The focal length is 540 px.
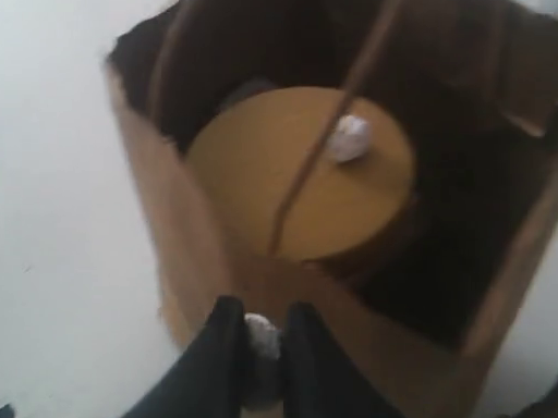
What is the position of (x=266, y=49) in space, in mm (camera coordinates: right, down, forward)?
(-8, -108, 360)

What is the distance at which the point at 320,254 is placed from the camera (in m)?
0.189

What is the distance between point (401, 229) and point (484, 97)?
109 millimetres

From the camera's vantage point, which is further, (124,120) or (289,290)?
(124,120)

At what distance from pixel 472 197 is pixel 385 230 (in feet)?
0.509

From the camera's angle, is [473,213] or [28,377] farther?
[28,377]

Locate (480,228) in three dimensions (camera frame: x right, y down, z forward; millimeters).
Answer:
(126, 12, 343)

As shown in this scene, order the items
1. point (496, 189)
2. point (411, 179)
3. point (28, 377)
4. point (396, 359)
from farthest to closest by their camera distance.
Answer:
point (28, 377), point (496, 189), point (411, 179), point (396, 359)

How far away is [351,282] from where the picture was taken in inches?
8.15

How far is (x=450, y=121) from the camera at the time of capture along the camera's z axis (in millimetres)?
310

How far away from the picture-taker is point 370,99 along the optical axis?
0.358 m

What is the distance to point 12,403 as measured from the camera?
402mm

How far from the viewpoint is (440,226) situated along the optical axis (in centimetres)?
37.6

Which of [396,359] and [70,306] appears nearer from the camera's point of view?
[396,359]

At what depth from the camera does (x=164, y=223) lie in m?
0.252

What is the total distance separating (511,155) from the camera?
287 mm

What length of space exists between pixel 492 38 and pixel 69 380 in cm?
37.2

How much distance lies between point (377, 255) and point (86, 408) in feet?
0.968

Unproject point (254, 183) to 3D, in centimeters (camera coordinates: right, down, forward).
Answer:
(-1.0, -1.0, 21.1)

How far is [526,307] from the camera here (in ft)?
1.498

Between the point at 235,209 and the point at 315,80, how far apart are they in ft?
0.685

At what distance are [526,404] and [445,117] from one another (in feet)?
0.767

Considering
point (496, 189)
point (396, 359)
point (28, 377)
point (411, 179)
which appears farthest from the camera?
point (28, 377)
